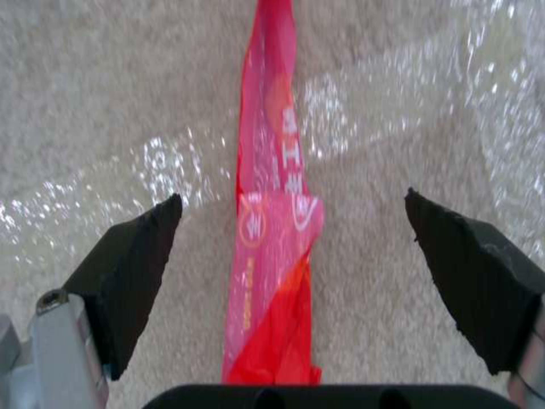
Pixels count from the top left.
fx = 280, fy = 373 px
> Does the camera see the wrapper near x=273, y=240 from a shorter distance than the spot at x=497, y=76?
Yes.
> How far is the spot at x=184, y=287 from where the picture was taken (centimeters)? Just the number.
18.3
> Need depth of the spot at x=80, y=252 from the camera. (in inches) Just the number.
7.2
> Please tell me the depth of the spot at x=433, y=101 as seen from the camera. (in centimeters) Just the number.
18.3
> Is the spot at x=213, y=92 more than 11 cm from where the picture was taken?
Yes.
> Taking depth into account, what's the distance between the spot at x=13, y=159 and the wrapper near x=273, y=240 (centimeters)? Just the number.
17.8
